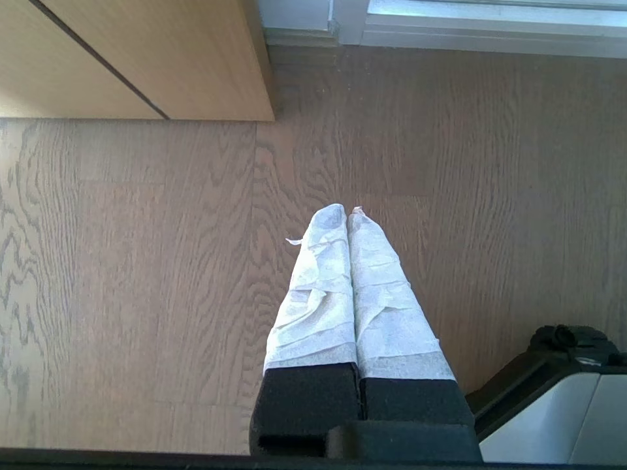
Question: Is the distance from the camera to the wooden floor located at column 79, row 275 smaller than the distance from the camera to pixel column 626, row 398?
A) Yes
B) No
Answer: B

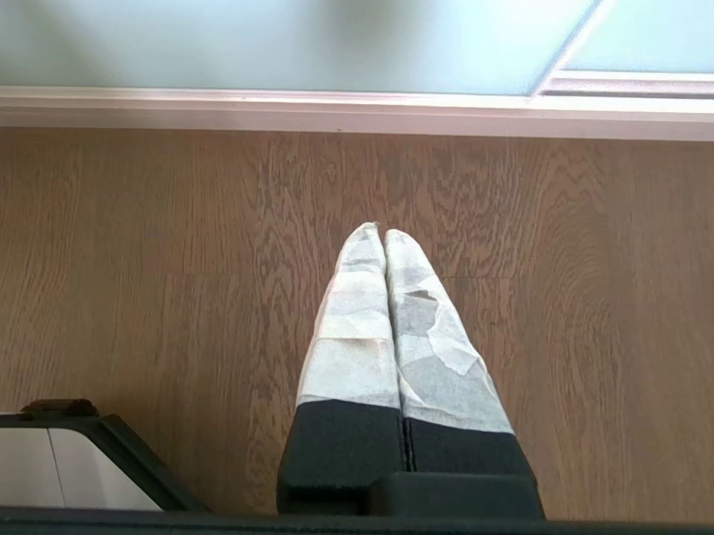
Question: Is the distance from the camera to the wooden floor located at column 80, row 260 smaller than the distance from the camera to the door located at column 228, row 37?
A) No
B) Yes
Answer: A

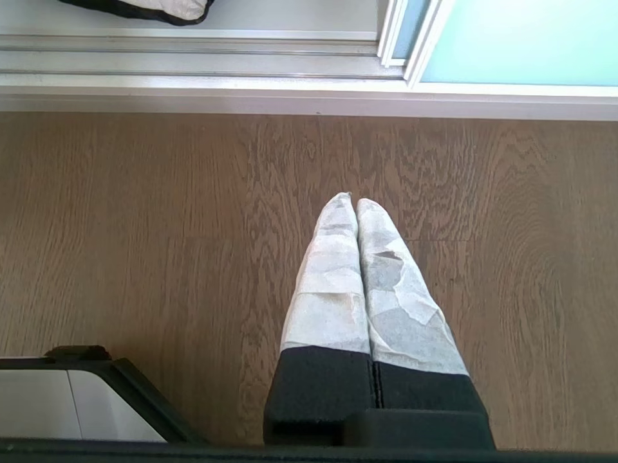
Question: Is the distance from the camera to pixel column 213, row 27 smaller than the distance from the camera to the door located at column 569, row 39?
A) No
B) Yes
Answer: A

